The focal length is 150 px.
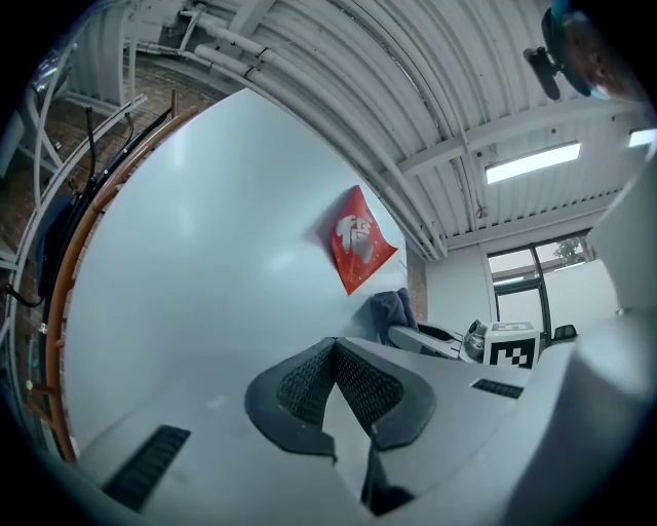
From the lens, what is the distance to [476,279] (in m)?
2.005

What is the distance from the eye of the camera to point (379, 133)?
1205mm

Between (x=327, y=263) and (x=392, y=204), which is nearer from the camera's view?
(x=327, y=263)

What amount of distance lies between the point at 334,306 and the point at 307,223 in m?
0.105

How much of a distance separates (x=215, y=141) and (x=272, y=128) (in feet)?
0.283

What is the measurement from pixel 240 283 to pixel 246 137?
0.542 ft

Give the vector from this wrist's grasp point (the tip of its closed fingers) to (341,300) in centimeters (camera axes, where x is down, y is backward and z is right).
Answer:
(-0.5, -8.5, 0.4)

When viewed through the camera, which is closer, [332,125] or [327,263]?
[327,263]

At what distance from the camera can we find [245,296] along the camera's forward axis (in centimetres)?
11.8

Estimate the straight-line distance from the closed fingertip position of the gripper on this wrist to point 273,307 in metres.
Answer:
0.066

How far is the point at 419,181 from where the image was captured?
161.7cm

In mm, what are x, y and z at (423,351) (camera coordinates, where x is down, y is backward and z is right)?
(109, -160, 112)

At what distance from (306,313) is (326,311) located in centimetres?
2.9

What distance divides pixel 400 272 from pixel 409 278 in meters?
1.884

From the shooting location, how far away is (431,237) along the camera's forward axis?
229.6cm

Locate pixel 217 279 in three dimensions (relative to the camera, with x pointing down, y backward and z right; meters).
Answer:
(0.013, -0.105, -0.090)

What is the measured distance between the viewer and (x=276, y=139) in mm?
167

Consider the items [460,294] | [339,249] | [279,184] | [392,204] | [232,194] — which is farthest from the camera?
[460,294]

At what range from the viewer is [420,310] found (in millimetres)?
2150

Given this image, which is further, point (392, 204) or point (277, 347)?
point (392, 204)

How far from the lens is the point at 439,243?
6.735 feet

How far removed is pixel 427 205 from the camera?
6.344ft

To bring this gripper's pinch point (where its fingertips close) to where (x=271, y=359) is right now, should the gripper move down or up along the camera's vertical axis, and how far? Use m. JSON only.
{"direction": "down", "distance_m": 0.032}

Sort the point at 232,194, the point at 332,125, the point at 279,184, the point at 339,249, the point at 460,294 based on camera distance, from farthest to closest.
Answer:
1. the point at 460,294
2. the point at 332,125
3. the point at 339,249
4. the point at 279,184
5. the point at 232,194

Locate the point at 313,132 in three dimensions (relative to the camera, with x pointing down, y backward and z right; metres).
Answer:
(-0.959, -0.938, -0.135)

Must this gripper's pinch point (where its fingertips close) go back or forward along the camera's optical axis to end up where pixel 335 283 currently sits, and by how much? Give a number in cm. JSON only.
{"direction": "forward", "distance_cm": 8.2}

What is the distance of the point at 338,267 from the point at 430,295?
2983 millimetres
